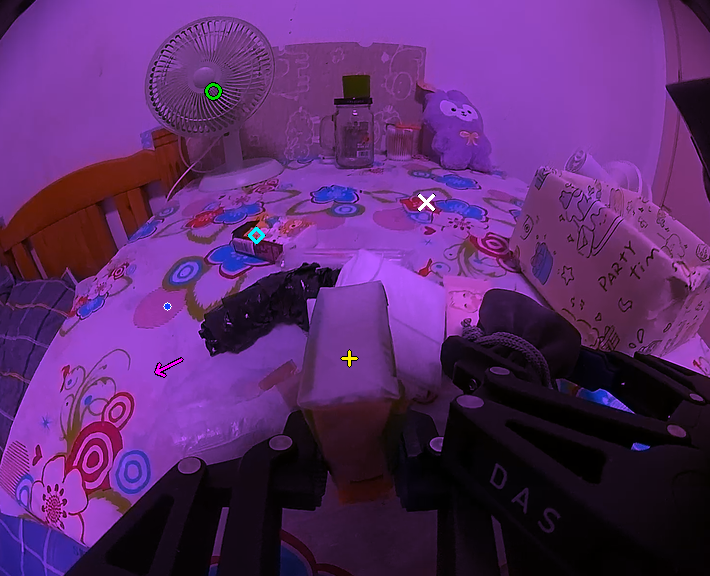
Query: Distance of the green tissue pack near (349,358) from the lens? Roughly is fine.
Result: 74 mm
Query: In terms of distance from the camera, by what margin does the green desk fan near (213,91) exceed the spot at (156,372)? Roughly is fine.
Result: 177 mm
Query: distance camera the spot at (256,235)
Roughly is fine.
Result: 267 mm
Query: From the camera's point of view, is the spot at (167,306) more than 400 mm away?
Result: No
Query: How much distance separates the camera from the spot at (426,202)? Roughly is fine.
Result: 389 mm
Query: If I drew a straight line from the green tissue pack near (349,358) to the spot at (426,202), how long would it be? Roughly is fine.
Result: 357 mm
